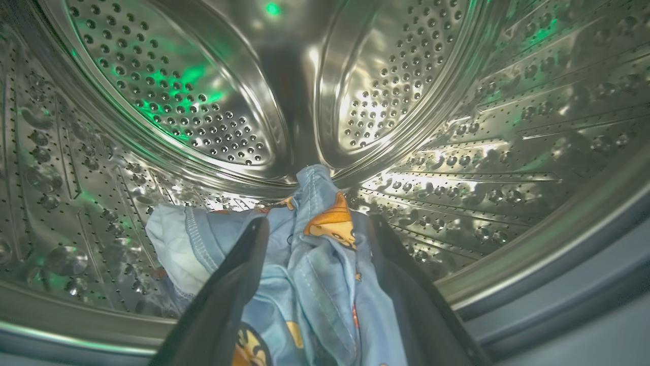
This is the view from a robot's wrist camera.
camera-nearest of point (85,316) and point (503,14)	Point (85,316).
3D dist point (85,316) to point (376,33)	33.5 cm.
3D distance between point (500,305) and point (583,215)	5.9 cm.
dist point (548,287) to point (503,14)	26.3 cm.
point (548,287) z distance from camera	11.4 cm.
